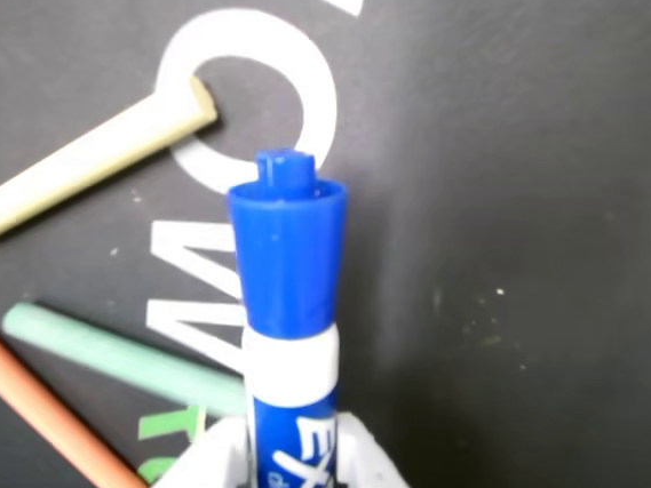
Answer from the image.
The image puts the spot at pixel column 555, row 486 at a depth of 4 inches.
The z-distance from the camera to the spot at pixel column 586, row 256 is 3 inches.
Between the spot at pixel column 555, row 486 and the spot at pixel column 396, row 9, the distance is 5 inches.
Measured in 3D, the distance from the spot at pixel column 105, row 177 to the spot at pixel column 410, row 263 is 3 inches.
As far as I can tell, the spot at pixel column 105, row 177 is 4 inches from the camera.
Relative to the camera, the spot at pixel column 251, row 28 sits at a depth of 3 inches.
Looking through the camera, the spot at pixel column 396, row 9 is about 3 inches away.
